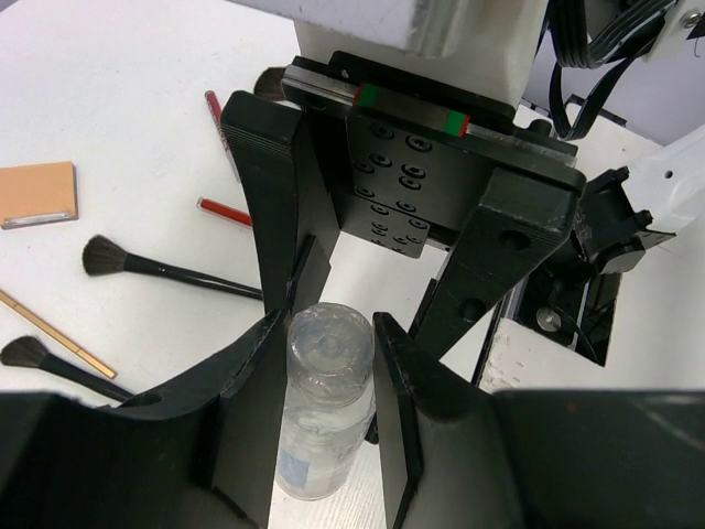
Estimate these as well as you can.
What's the 3D distance the spot at x=687, y=64 to the spot at x=62, y=363? Report lengths in mm.
Answer: 790 millimetres
What is the true 3D distance from the spot at x=39, y=281 to the spot at x=593, y=349? Report lengths in mm.
Answer: 576 millimetres
From this vantage point, how far off is the spot at x=655, y=236? Report lengths in mm.
Answer: 379 millimetres
Is the spot at x=687, y=64 more in the foreground than the spot at x=62, y=363?
Answer: no
In terms of distance from the camera, by what margin does the spot at x=593, y=349 exceed the spot at x=39, y=281? Report lengths in mm.
Answer: 77 millimetres
depth of the spot at x=470, y=104
Report lengths in mm.
Answer: 105 millimetres
